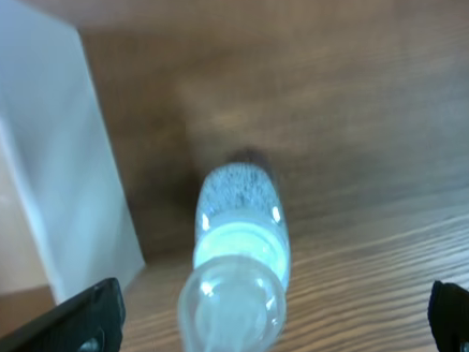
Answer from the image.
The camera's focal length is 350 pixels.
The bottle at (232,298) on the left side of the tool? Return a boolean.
true

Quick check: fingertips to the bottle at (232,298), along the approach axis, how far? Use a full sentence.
Depth-wise, along the approach, the bottle at (232,298) lies in front of the fingers by 2.7 cm.

